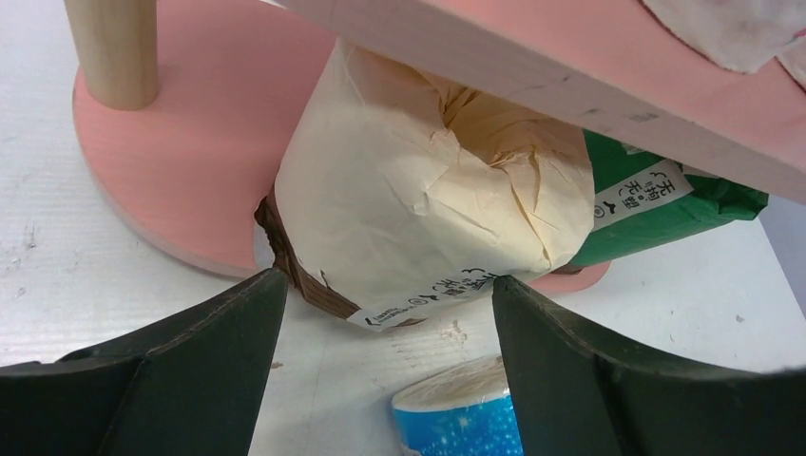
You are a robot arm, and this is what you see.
Which is closer to the end-of-arm tool, the green-wrapped roll at (664, 201) or the blue-and-white roll at (454, 413)?
Answer: The blue-and-white roll.
Give me the fingertip distance to the wooden post at (113, 24).
Answer: 5.6 inches.
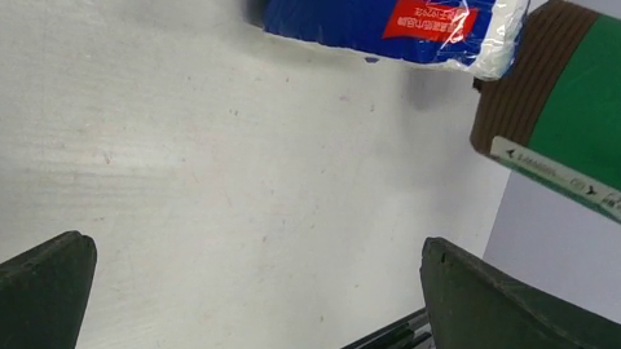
Give me the fingertip distance to the green roll at (610, 116).
Answer: 10.3 inches.
